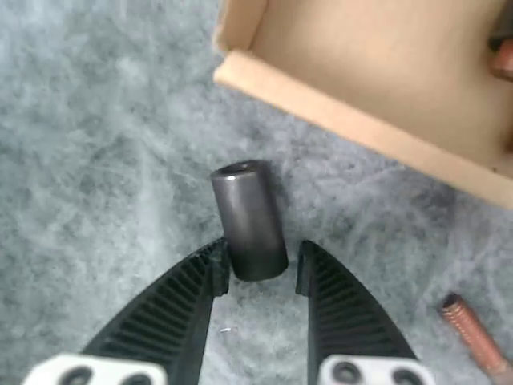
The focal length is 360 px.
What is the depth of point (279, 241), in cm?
12.2
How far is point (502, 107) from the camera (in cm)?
12.3
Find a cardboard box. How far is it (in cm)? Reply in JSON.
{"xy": [345, 120], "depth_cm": 8.2}
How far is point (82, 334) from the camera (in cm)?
14.2
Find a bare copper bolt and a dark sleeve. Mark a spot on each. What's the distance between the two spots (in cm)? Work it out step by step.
Bare copper bolt: at (473, 325), depth ≈ 13.0 cm
Dark sleeve: at (249, 219), depth ≈ 11.4 cm
Difference across the image ≈ 8.9 cm
Depth difference = 13.0 − 11.4 = 1.6 cm
Total distance = √(difference across the image² + depth difference²) = √(8.9² + 1.6²) = 9.0 cm
